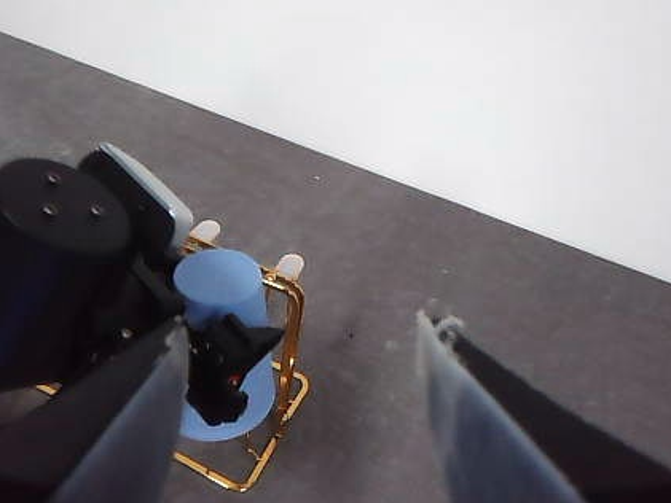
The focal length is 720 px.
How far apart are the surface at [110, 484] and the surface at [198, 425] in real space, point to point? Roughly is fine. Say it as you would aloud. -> Twenty-seven centimetres
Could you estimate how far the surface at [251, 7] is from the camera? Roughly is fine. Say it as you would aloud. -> Eighty-seven centimetres
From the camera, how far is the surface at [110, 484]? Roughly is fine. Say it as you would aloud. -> Nine centimetres
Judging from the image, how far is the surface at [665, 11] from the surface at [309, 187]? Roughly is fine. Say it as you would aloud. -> Forty-three centimetres
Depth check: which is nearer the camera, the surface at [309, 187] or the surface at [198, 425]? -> The surface at [198, 425]
